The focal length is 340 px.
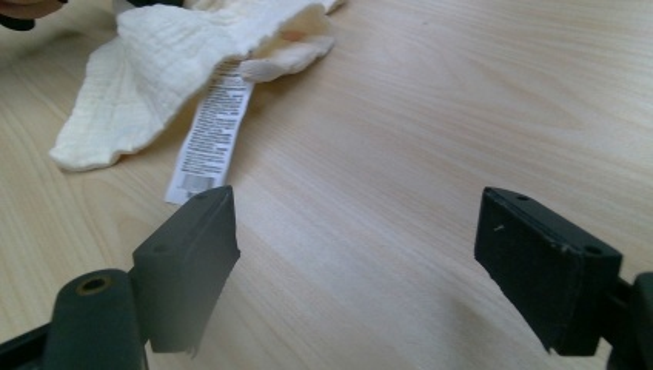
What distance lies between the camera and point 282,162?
16.6cm

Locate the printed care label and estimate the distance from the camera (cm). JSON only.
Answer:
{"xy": [211, 127], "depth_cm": 16.7}

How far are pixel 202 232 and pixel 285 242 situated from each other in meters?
0.070

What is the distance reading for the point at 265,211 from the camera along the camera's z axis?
151mm

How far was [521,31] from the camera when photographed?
196mm

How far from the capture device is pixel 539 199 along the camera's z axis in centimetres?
13.5

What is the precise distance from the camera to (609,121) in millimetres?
151

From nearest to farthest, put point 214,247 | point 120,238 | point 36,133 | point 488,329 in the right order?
1. point 214,247
2. point 488,329
3. point 120,238
4. point 36,133

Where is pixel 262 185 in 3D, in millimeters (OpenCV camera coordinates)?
(-30, 0, 160)

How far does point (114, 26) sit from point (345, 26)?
0.201 metres

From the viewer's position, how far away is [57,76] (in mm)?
247

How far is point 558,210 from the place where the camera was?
13.1 centimetres

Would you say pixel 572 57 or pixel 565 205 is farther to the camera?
pixel 572 57

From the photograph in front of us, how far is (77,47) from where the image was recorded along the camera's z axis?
0.884 ft

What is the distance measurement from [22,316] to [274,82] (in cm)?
16.5

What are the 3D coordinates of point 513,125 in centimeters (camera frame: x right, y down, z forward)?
(9.0, -2.9, 15.8)

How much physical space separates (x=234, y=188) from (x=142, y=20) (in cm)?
11.1

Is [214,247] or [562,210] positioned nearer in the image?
[214,247]
